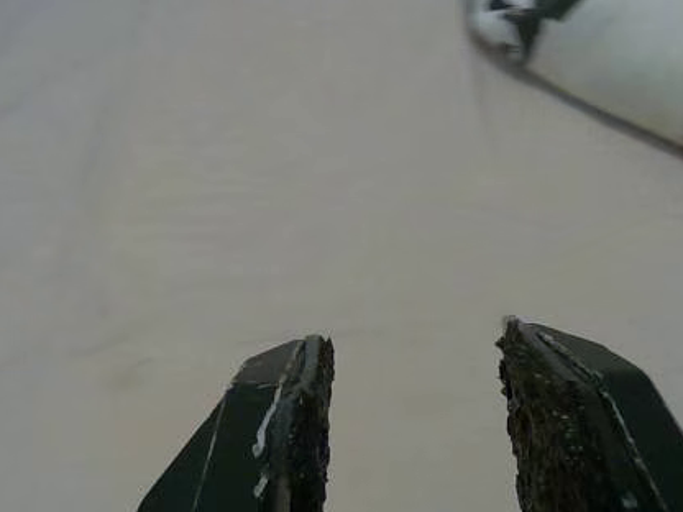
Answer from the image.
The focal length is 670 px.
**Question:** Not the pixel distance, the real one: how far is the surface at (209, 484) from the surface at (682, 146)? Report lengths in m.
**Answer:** Looks like 0.500 m.

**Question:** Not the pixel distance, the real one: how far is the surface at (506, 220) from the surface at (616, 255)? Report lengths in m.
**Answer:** Looks like 0.075 m.

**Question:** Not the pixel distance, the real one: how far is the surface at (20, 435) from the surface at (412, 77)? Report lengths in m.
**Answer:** Looks like 0.400 m.

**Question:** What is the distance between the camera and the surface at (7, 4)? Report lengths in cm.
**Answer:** The camera is 79.5 cm from the surface at (7, 4).

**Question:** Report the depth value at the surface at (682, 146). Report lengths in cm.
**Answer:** 48.0 cm or so.

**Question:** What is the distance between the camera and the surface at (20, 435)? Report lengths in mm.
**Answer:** It's 393 mm away.

